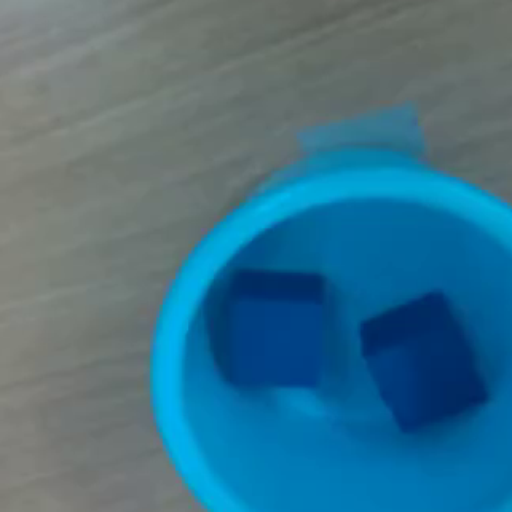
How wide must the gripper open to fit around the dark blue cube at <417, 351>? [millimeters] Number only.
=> 26
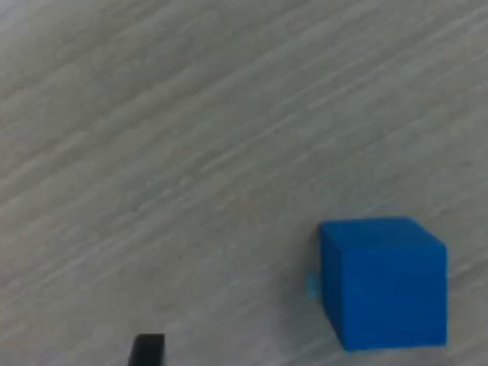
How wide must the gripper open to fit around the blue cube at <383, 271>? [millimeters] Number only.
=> 33
